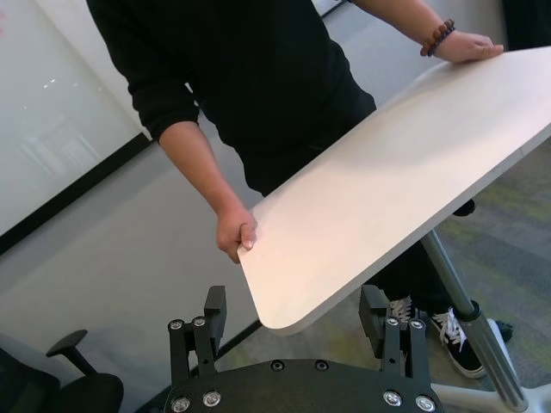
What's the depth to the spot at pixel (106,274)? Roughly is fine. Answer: 145 cm
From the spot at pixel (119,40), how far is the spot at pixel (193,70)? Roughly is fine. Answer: 15 cm
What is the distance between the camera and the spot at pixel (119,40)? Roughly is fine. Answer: 65 cm
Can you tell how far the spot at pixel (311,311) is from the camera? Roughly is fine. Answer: 39 cm
